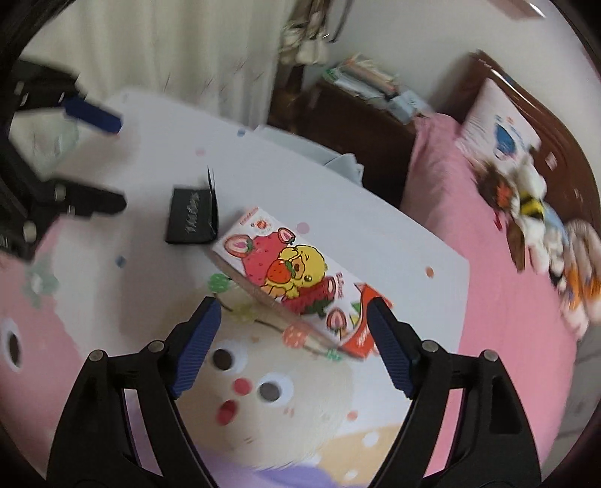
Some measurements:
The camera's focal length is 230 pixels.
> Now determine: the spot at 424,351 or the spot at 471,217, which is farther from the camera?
spot at 471,217
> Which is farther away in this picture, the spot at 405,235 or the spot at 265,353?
spot at 405,235
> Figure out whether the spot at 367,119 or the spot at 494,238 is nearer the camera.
spot at 494,238
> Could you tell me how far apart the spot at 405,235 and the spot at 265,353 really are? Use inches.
8.0
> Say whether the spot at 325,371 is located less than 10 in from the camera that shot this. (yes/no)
yes
